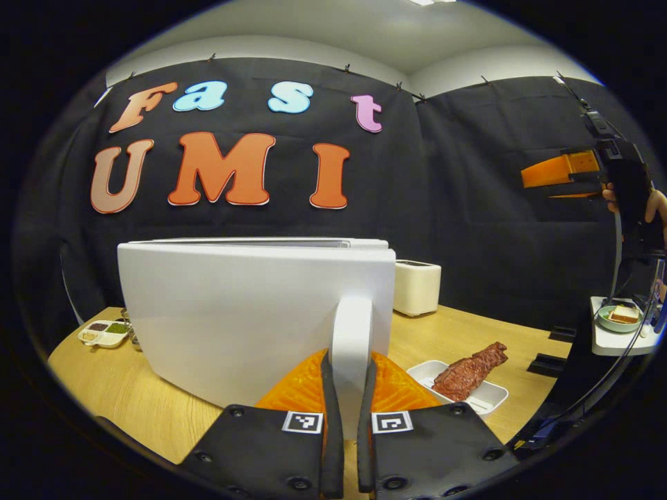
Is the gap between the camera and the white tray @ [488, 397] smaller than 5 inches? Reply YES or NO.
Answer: NO
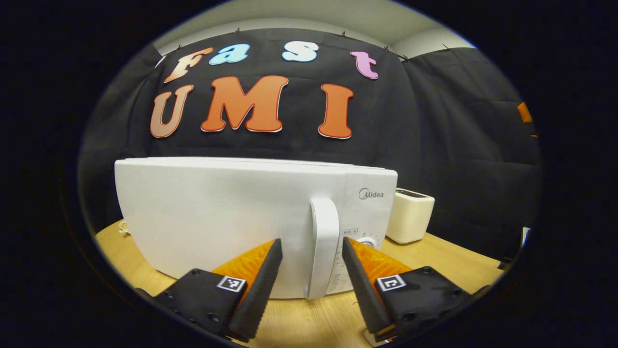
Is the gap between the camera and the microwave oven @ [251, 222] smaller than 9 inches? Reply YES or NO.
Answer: YES
